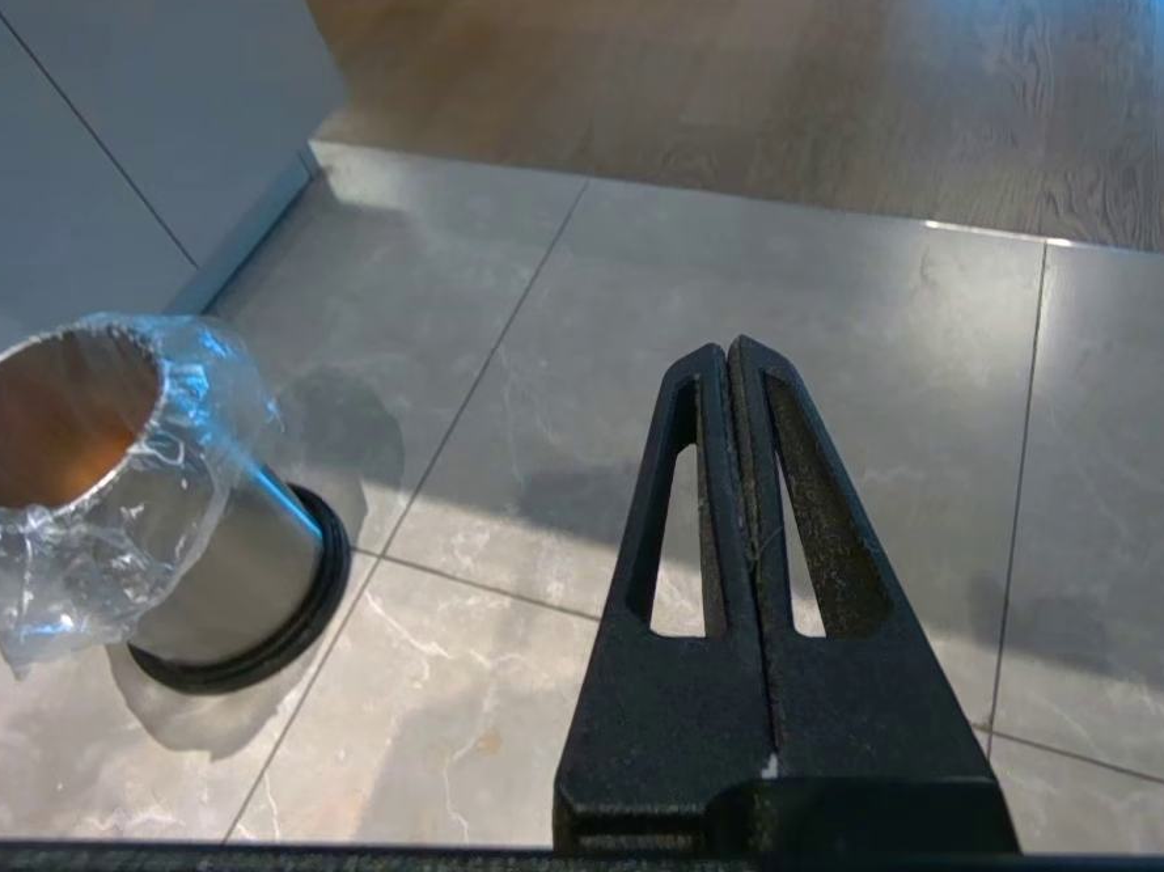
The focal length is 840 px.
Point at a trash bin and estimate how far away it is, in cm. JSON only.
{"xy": [108, 509], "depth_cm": 58.1}
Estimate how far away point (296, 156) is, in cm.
116.9
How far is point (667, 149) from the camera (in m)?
1.181
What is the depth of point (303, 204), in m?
1.198
